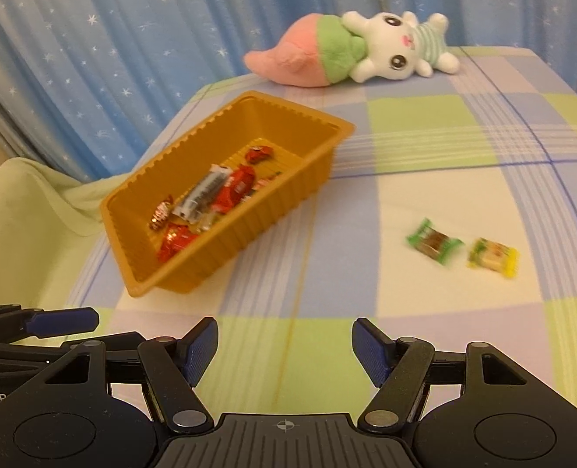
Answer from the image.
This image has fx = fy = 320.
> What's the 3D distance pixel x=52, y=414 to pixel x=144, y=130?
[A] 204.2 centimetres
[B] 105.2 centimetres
[B] 105.2 centimetres
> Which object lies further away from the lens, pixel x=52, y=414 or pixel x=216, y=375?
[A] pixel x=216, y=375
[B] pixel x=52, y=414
[A] pixel x=216, y=375
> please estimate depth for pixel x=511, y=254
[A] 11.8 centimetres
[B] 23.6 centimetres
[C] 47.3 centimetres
[B] 23.6 centimetres
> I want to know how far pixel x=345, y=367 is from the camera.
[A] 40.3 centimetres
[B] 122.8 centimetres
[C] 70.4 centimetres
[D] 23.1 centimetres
[D] 23.1 centimetres
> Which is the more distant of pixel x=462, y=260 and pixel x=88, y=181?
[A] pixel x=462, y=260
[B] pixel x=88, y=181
[B] pixel x=88, y=181
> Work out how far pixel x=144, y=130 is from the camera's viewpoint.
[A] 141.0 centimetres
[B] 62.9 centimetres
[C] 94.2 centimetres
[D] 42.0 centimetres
[C] 94.2 centimetres
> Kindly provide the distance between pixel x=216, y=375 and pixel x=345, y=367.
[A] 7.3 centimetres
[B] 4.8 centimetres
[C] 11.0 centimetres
[C] 11.0 centimetres
